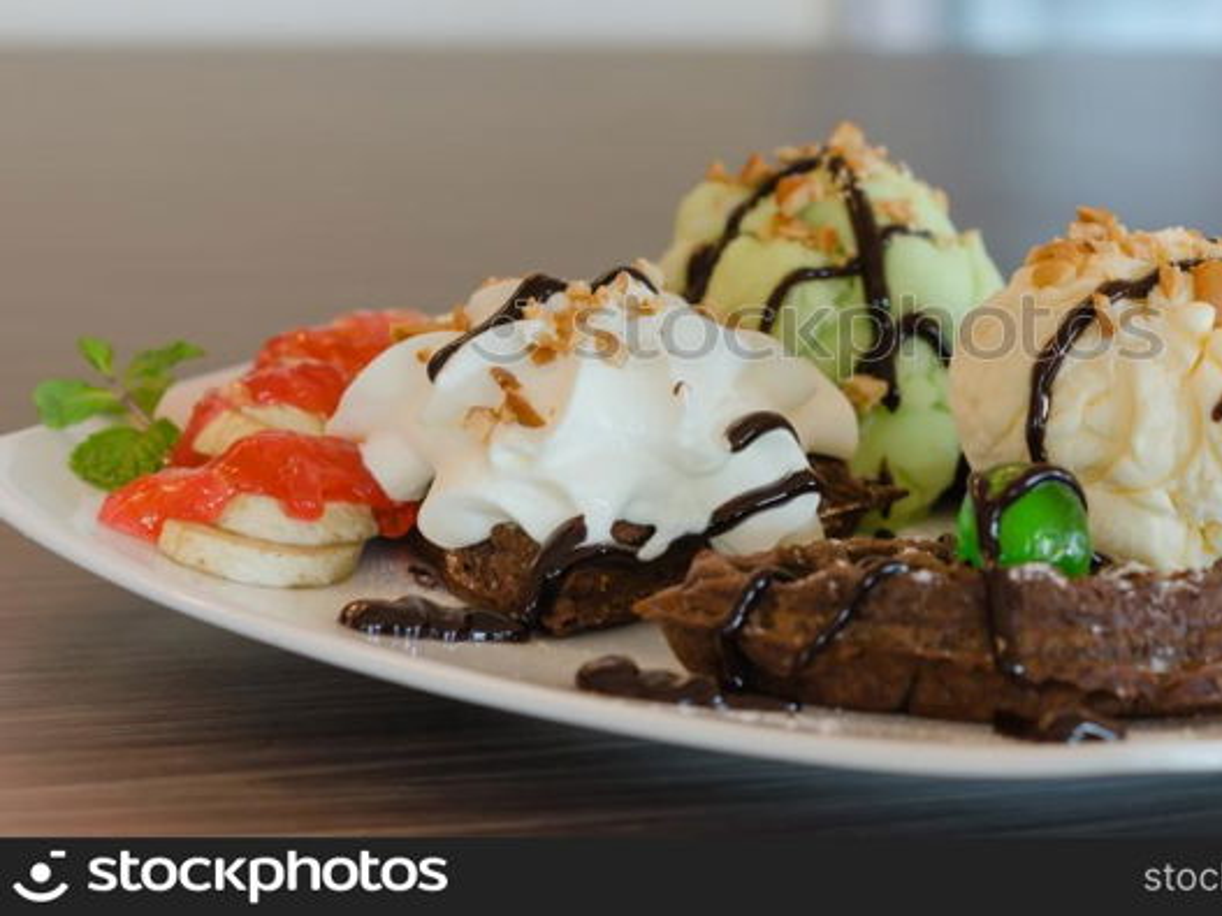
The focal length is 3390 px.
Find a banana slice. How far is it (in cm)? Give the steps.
Position in the image: (256, 557)
Opposite edges: (158, 543), (355, 569)
Span in pixels = √((355 - 158)² + (569 - 543)²) = 199 px
True span ≈ 2.9 cm
Distance = focal length × true span / span in pixels = 3390 × 2.9 / 199 = 49.4 cm
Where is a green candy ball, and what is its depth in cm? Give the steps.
Position in the image: (1033, 527)
Opposite edges: (958, 513), (1090, 539)
Span in pixels = √((1090 - 958)² + (539 - 513)²) = 135 px
True span ≈ 1.8 cm
Distance = focal length × true span / span in pixels = 3390 × 1.8 / 135 = 45.2 cm
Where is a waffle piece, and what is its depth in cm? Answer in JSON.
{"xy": [1007, 631], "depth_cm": 43.1}
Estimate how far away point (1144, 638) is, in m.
0.434
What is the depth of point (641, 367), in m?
0.501
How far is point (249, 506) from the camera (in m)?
0.494
